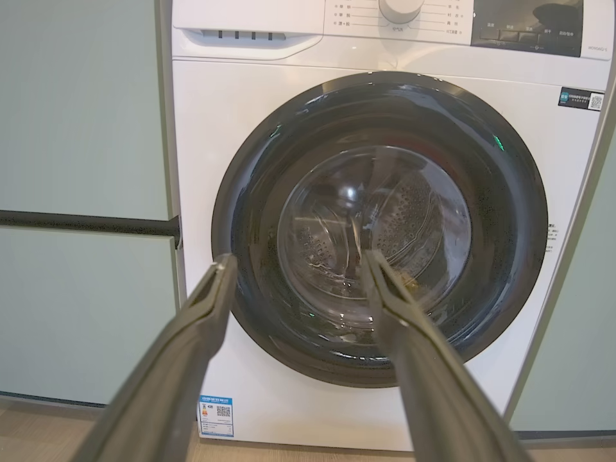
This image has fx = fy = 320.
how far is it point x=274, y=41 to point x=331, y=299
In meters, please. approx 0.403 m
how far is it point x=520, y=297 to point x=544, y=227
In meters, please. approx 0.112 m
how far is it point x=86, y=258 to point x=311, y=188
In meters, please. approx 0.397 m
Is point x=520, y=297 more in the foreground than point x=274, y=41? No
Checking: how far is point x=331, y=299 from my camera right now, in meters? Estimated at 0.544 m.
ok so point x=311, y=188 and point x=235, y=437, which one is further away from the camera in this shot I think point x=235, y=437.
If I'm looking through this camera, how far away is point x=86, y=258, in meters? 0.523 m, roughly.
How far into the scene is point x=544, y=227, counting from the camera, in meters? Depth: 0.442 m.
